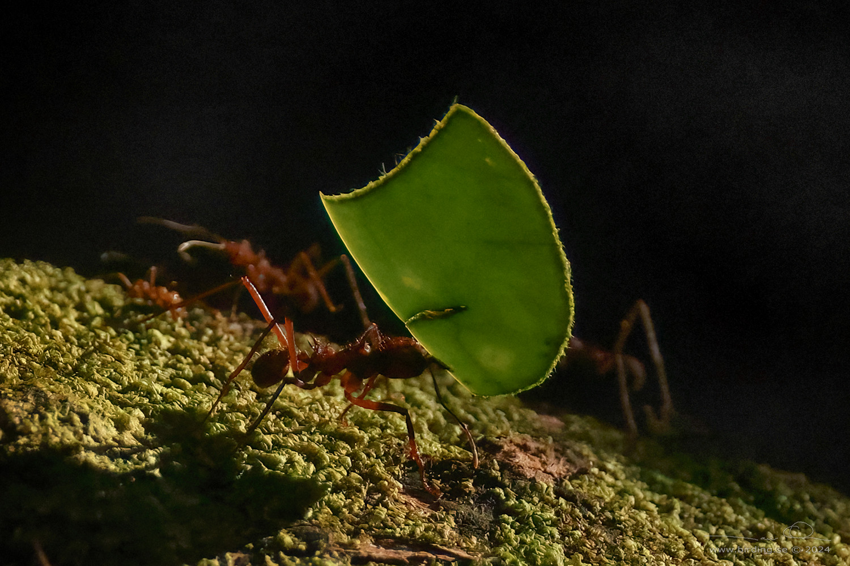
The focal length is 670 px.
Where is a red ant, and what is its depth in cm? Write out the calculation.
Pixel: (341, 365)
Opposite edges: (258, 342), (467, 426)
Size in the image = sqrt((467 - 258)^2 + (426 - 342)^2) = 225 px
Physical size: about 1.2 cm
Distance from the camera = focal length * physical size / size in the image = 670 * 1.2 / 225 = 3.6 cm
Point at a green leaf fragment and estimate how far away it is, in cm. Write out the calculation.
Pixel: (467, 254)
Opposite edges: (411, 153), (535, 384)
Size in the image = sqrt((535 - 411)^2 + (384 - 153)^2) = 262 px
Physical size: about 1.0 cm
Distance from the camera = focal length * physical size / size in the image = 670 * 1.0 / 262 = 2.6 cm
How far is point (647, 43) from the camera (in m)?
0.043
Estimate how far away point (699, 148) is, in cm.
4.5
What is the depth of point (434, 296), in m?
0.027
